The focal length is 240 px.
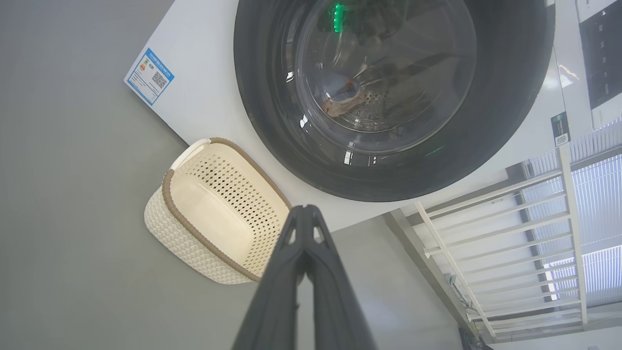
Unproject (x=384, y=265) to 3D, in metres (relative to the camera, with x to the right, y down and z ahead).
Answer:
(0.388, 0.502, 1.247)

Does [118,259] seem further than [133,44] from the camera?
No

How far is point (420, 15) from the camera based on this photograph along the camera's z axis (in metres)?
0.348

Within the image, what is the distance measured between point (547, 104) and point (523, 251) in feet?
5.205

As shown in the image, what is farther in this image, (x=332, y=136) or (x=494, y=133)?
(x=332, y=136)

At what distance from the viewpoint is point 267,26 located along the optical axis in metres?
0.365

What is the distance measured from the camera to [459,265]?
1.735m

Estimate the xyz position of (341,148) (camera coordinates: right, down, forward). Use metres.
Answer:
(0.063, -0.044, 0.477)

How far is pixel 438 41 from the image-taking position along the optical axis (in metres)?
0.355

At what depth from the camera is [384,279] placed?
1168 millimetres

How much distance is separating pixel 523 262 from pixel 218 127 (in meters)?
1.947

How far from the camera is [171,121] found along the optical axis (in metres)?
0.529

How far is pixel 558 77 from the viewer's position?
35.1cm

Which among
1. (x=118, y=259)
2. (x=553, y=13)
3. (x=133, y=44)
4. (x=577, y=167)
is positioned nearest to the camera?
(x=553, y=13)

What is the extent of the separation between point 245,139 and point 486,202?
5.275ft

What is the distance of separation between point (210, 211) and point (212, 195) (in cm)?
4.2

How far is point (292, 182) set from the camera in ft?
1.848

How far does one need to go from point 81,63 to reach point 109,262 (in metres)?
0.397

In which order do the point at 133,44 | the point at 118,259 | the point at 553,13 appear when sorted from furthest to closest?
the point at 133,44
the point at 118,259
the point at 553,13

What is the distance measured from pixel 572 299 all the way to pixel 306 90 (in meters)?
2.059

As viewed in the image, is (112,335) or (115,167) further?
(115,167)

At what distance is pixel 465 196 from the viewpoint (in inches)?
59.12

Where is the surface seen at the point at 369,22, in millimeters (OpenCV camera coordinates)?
(97, -244, 385)
